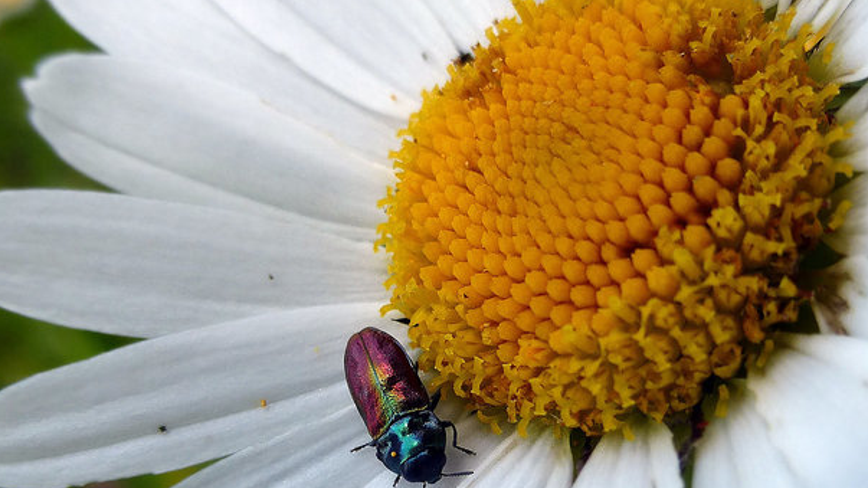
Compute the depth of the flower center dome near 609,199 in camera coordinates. 6.0cm
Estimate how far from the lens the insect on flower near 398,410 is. 6.0cm
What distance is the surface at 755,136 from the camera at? 5.9cm
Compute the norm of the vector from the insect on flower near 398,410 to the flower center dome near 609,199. 1.1cm
